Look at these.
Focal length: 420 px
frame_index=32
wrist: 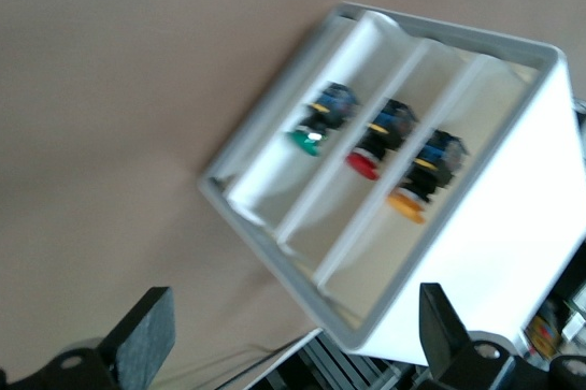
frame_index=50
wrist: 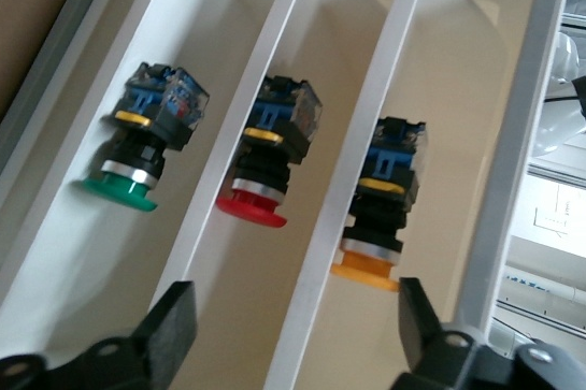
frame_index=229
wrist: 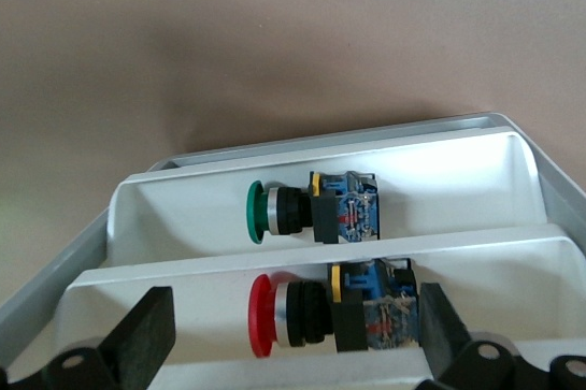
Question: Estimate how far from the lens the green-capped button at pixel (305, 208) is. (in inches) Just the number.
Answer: 9.5

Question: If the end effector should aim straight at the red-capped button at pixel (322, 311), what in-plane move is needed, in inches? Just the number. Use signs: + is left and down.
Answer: [-0.4, +0.6]

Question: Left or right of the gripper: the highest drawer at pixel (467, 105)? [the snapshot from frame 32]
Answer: right

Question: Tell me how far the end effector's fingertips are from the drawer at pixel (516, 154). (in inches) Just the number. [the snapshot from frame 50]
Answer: 4.0

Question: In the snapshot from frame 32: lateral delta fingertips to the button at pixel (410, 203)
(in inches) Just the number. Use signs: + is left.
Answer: -3.2

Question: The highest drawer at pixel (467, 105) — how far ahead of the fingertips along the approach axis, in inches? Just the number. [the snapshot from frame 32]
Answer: 8.6

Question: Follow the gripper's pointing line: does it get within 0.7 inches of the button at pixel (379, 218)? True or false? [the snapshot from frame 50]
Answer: False.

